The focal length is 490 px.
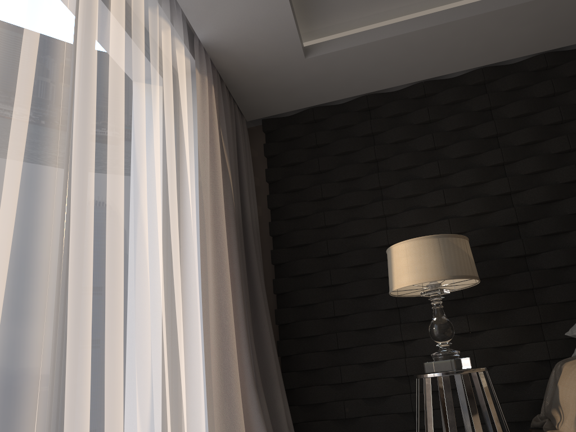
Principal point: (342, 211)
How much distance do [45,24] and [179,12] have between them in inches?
48.4

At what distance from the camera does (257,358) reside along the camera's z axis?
9.41ft

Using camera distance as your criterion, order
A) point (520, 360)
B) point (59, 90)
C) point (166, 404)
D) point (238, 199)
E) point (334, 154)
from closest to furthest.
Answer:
point (59, 90)
point (166, 404)
point (520, 360)
point (238, 199)
point (334, 154)

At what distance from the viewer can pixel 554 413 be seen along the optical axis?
2.37 m

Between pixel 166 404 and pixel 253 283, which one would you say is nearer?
pixel 166 404

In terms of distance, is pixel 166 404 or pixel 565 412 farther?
pixel 565 412

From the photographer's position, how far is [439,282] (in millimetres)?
2760

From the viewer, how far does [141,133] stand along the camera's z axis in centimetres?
186

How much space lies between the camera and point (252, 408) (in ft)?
7.93

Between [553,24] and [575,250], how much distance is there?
1359 millimetres

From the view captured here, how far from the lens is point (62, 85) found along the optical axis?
4.66 feet

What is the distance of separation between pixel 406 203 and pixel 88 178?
212 cm

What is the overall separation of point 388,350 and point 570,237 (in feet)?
4.16

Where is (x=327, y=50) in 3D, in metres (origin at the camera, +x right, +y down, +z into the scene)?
(-0.09, -0.98, 3.01)

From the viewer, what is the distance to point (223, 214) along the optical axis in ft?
8.67

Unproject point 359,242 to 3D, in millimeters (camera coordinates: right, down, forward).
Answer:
(113, 203, 3240)

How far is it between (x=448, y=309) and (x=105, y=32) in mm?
2264

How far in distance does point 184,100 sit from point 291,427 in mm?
1938

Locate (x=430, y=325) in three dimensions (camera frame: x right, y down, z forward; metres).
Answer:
(0.44, 0.57, 2.46)

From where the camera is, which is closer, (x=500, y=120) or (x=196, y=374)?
(x=196, y=374)

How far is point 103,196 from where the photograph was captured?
158cm

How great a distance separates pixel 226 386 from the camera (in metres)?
2.35

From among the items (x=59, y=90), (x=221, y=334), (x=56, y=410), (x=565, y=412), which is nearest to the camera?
(x=56, y=410)
